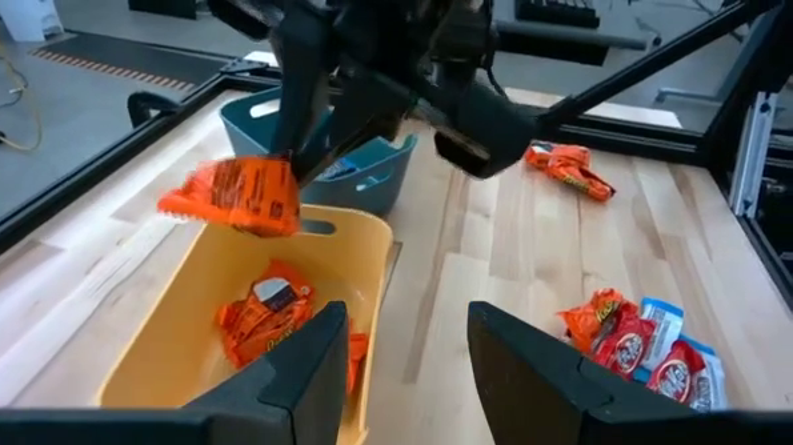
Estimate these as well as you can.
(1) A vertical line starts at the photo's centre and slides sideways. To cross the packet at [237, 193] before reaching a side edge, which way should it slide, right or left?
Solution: Left
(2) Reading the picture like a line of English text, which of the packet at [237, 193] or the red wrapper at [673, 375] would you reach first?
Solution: The packet
